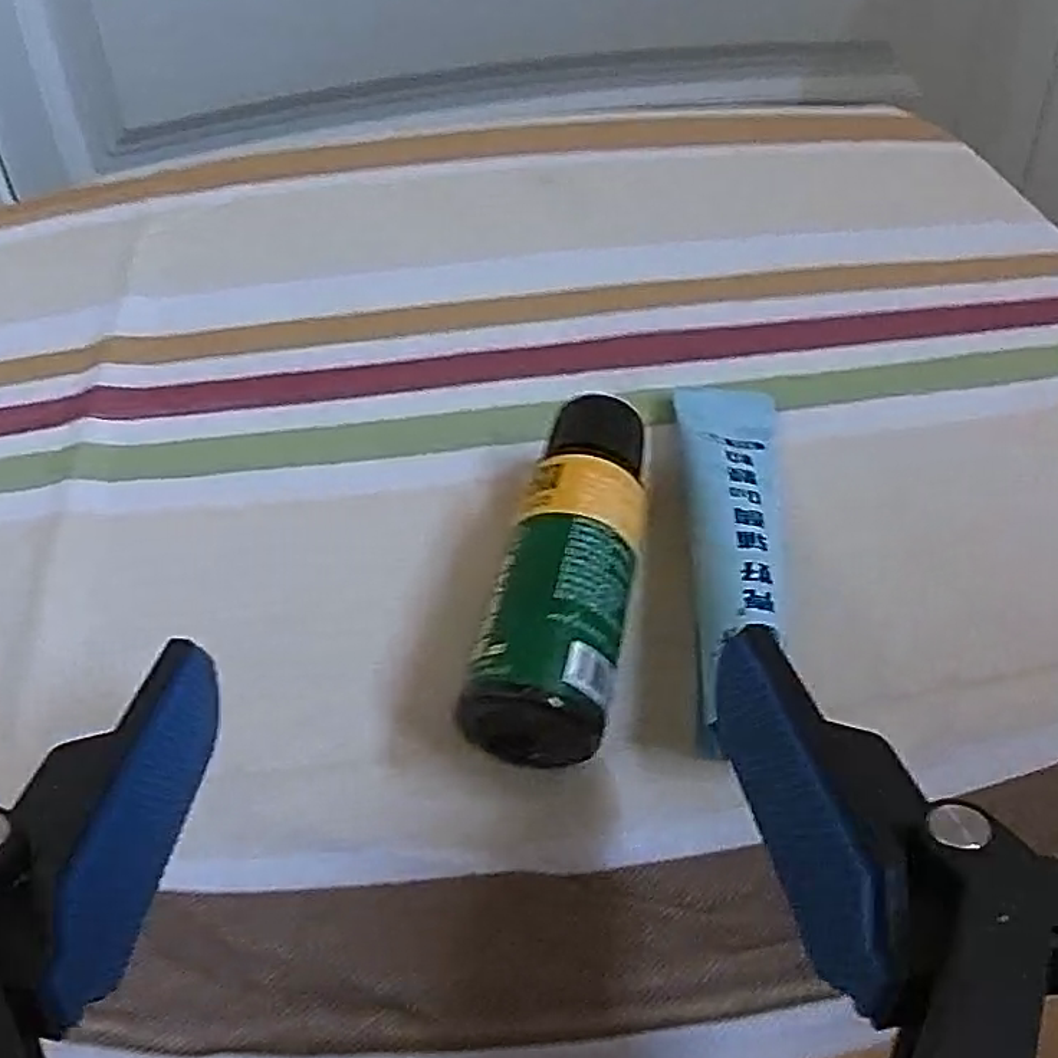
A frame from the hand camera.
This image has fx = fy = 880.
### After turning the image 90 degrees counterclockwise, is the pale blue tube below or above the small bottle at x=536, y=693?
Above.

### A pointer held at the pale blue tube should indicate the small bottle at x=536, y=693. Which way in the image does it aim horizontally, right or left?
Left.

